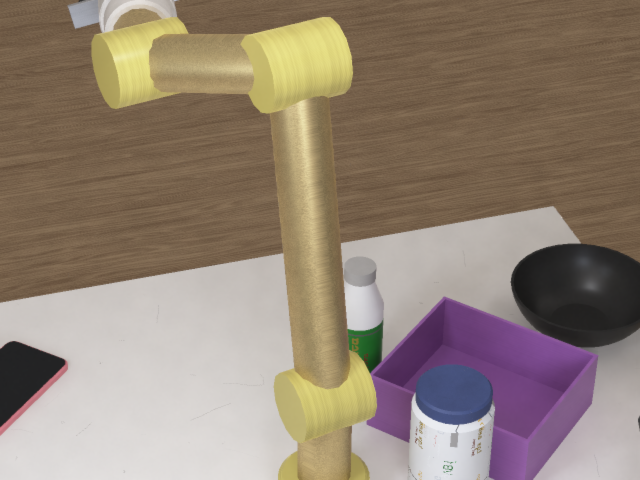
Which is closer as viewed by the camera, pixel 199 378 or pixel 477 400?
pixel 477 400

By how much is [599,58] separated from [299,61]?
2.741 m

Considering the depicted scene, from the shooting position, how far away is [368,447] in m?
1.578

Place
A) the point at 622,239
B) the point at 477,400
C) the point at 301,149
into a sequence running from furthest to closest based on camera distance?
the point at 622,239
the point at 477,400
the point at 301,149

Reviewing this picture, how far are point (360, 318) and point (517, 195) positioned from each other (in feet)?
6.319

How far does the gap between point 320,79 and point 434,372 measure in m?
0.314

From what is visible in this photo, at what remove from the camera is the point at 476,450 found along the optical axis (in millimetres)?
1456

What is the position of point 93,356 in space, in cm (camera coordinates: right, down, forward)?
(-22.7, 11.7, 168.4)

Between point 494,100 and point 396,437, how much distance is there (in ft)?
7.399

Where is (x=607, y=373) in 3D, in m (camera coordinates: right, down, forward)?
(0.285, 0.132, 1.669)

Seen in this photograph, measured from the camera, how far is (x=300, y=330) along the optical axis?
139.7 centimetres

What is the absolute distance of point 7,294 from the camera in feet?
10.407

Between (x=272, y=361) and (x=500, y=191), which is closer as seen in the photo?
(x=272, y=361)

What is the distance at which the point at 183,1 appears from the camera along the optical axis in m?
4.139

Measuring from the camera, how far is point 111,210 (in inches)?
133.91

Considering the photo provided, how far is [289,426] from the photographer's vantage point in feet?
4.749

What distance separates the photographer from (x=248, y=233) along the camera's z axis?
3.340 metres

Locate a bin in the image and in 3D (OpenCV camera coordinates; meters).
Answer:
[512, 373], at (0.190, 0.132, 1.663)
